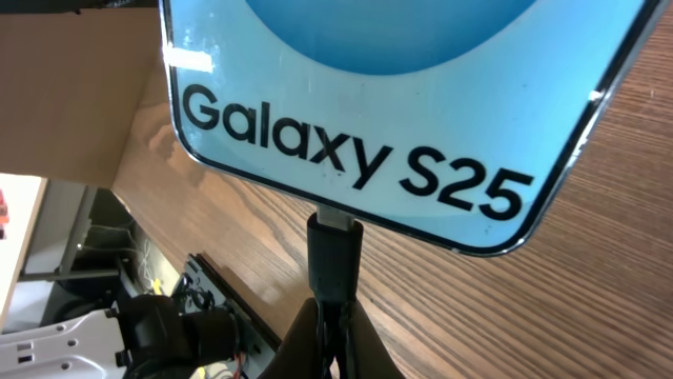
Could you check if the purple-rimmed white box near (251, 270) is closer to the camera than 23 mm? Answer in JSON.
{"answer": null}

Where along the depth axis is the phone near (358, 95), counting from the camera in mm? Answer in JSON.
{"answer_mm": 55}

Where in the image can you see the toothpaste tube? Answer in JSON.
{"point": null}

